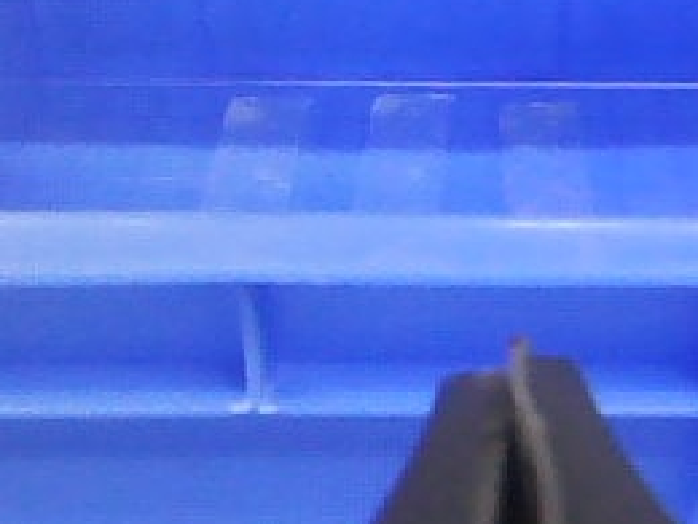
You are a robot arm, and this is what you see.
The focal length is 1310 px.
(1) depth from camera for the spot at (x=578, y=4)
(A) 46 cm
(B) 95 cm
(C) 22 cm
Solution: A
(2) How far off is the spot at (x=38, y=382) from whoever took this picture?
(A) 38 cm
(B) 27 cm
(C) 19 cm
Solution: C
(3) Could you check if the spot at (x=355, y=423) is closer to the camera than 29 cm?
(A) Yes
(B) No
Solution: A
(4) Who is nearer to the camera, the spot at (x=191, y=396) or the spot at (x=251, y=208)?
(A) the spot at (x=251, y=208)
(B) the spot at (x=191, y=396)
Solution: B
(5) How far is the spot at (x=578, y=4) located from the spot at (x=191, y=396)?
(A) 31 cm
(B) 48 cm
Solution: A
(6) Estimate how far the spot at (x=30, y=133) lies from the spot at (x=38, y=382) in the physical scene.
(A) 47 cm
(B) 31 cm
Solution: B
(7) I'd like to know the distance between the spot at (x=251, y=208) and the spot at (x=210, y=100).
(A) 3 cm
(B) 6 cm
(C) 2 cm
(D) 12 cm
Solution: B
